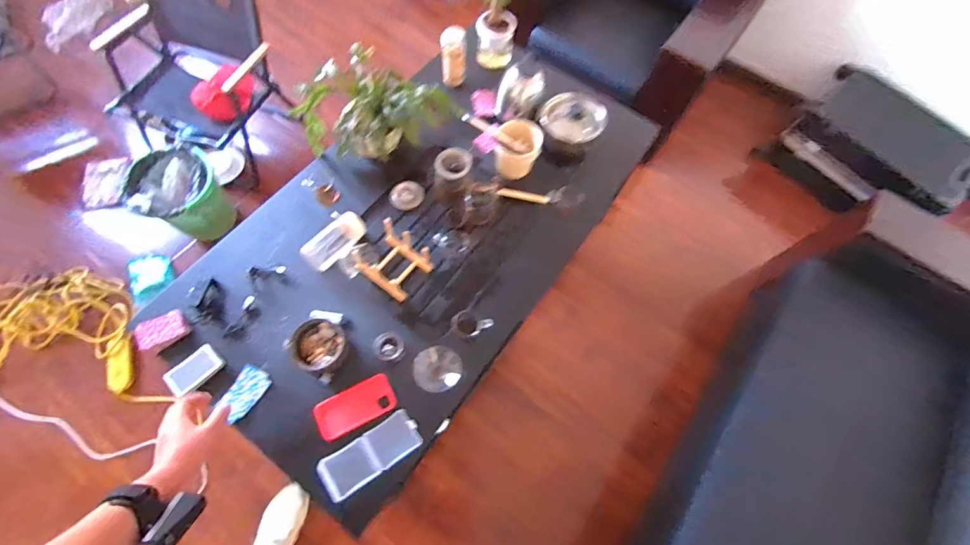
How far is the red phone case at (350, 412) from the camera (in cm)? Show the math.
Edges: (317, 427), (392, 388)
Actual size ~ 18.1 cm
Apparent size = sqrt((392 - 317)**2 + (427 - 388)**2) = 85 px
Focal length ~ 410 px
Distance = focal length * actual size / apparent size = 410 * 18.1 / 85 = 87.3 cm
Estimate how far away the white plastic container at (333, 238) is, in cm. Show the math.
Edges: (308, 263), (362, 219)
Actual size ~ 16.6 cm
Apparent size = sqrt((362 - 308)**2 + (263 - 219)**2) = 70 px
Distance = focal length * actual size / apparent size = 410 * 16.6 / 70 = 97.2 cm
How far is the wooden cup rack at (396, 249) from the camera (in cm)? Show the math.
Edges: (356, 260), (408, 298)
Actual size ~ 15.2 cm
Apparent size = sqrt((408 - 356)**2 + (298 - 260)**2) = 64 px
Distance = focal length * actual size / apparent size = 410 * 15.2 / 64 = 97.4 cm
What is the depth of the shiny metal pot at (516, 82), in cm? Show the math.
Edges: (532, 52), (502, 120)
Actual size ~ 20.7 cm
Apparent size = sqrt((532 - 502)**2 + (120 - 52)**2) = 74 px
Distance = focal length * actual size / apparent size = 410 * 20.7 / 74 = 114.7 cm
